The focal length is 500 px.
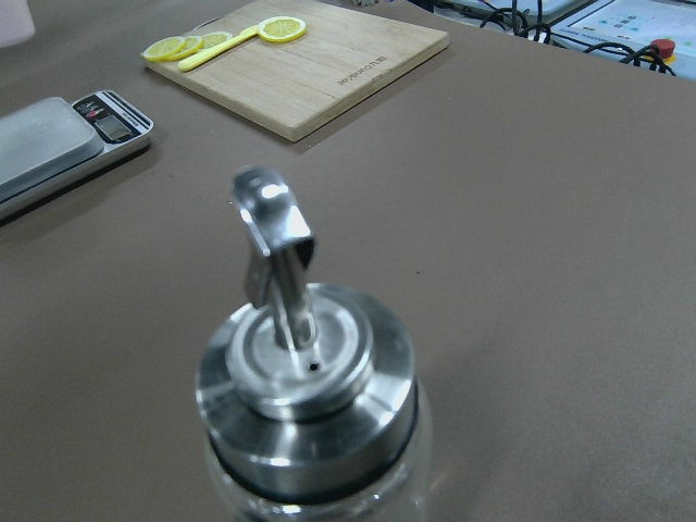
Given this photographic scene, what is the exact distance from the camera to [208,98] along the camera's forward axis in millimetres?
577

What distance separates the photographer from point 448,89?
0.518 m

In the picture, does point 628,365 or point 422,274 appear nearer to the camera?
point 628,365

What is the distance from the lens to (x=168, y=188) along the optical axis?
467 mm

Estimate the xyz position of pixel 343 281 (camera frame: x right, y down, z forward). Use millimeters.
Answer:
(-4, 15, 356)

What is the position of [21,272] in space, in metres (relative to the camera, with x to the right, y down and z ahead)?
(-0.270, 0.011, 0.413)

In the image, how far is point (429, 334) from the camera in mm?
314

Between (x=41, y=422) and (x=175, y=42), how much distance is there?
511mm

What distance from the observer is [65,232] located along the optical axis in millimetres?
442

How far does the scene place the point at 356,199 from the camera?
16.40 inches

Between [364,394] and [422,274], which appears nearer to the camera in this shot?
[364,394]

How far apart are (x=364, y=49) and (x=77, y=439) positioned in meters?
0.481

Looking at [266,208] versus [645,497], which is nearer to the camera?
[266,208]

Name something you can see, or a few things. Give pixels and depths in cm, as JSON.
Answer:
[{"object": "silver spout", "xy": [273, 233], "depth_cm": 14.4}]

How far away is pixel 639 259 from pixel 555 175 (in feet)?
0.331

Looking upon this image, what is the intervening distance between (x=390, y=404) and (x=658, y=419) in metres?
0.182

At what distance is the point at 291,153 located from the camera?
478 millimetres

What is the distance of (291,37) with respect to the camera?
61.9 cm
